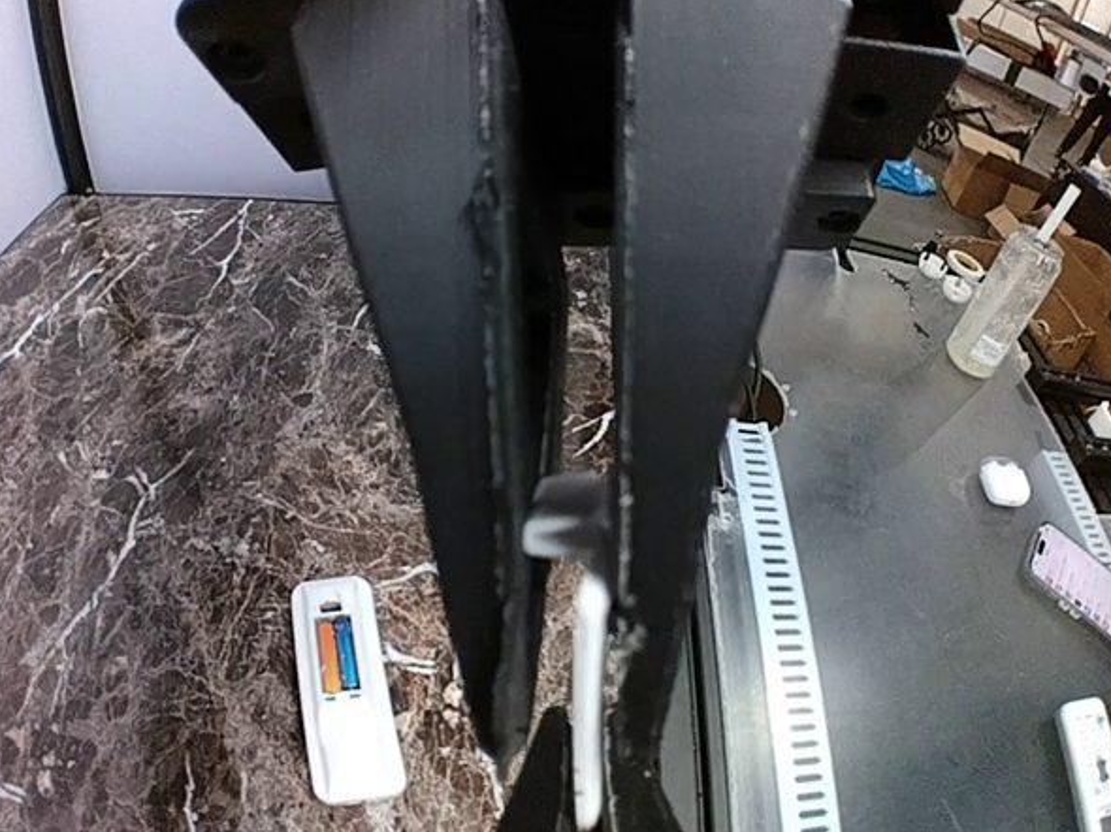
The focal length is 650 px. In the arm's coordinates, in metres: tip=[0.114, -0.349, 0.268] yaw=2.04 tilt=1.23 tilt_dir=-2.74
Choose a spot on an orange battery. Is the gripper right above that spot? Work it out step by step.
Orange battery: pixel (326, 635)
Where the gripper would land: (586, 731)
Offset right in the picture ≈ -0.102 m
Offset up in the picture ≈ 0.111 m
Picture right, in the arm's axes = (cos(yaw), sin(yaw)) = (cos(2.04), sin(2.04)) = (-0.452, 0.892)
Picture up, in the arm's axes = (-sin(yaw), cos(yaw)) = (-0.892, -0.452)
Move = offset right * picture right + offset up * picture up = -0.102 * (-0.452, 0.892) + 0.111 * (-0.892, -0.452) = (-0.053, -0.141) m
Goal = tip + move = (0.114, -0.349) + (-0.053, -0.141) = (0.061, -0.490) m
Length of the move = sqrt((-0.053)^2 + (-0.141)^2) = 0.151 m
Lined up (within 0.02 m)? 0.151 >= 0.02, so no
